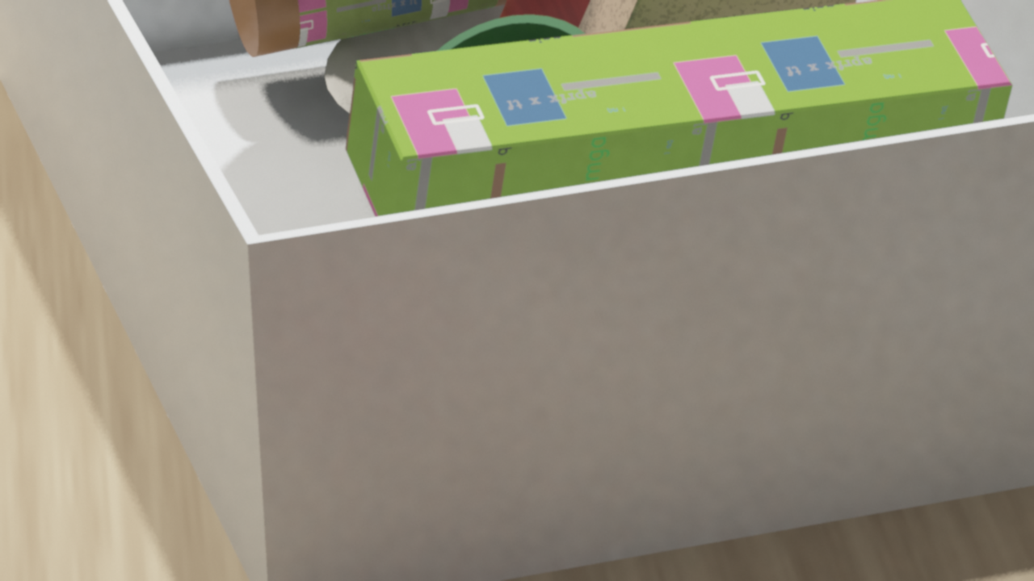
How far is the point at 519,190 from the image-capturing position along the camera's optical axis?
1.273 meters

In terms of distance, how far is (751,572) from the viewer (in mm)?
1278

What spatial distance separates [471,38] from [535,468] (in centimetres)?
16.3

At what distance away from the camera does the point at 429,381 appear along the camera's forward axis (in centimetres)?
124.2

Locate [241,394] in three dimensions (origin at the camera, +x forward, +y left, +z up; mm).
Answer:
(1248, 77, -29)

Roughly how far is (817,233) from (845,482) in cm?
8.4

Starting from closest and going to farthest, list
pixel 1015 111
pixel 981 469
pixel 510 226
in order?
pixel 510 226 → pixel 981 469 → pixel 1015 111

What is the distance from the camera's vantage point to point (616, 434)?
1.268 metres

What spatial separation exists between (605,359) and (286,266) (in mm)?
101

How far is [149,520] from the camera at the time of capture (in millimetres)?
1314

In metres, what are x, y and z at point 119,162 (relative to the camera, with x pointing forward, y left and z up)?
(1.383, 0.124, 0.040)

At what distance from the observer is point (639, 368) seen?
126.1cm

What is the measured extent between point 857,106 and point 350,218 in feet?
0.814

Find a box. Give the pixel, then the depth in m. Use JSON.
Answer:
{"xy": [662, 99], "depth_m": 1.283}

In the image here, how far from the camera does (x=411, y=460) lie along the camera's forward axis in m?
1.252

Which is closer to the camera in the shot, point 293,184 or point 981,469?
point 981,469

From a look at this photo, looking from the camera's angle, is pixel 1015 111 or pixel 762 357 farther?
pixel 1015 111

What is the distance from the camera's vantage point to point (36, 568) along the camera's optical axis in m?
1.291
